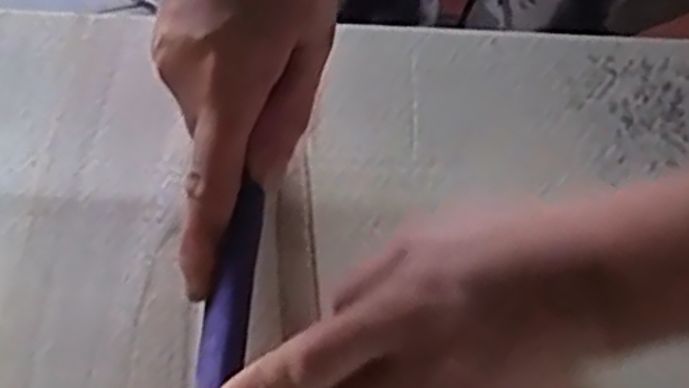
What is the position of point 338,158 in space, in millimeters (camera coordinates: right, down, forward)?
(-4, -16, 380)

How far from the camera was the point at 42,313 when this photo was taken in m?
0.335

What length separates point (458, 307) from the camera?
298 mm

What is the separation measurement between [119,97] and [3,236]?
82 mm

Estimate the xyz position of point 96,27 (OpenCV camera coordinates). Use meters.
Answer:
(-0.118, -0.079, 0.391)

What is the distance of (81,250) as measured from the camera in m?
0.348

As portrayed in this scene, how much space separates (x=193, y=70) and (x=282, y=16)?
0.128 feet

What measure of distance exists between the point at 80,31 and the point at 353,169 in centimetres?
14.4

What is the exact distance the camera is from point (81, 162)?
1.193ft

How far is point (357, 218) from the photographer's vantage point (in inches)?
14.61

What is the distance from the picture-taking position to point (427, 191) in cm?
38.1

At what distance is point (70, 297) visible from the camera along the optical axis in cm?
33.9

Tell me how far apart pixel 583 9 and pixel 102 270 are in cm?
47.6

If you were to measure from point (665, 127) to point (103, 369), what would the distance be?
0.277 meters

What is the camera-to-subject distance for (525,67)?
0.415 meters

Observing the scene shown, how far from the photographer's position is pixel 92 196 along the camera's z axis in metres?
0.359

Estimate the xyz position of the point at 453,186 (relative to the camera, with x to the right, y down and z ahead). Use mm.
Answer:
(48, -3, 383)
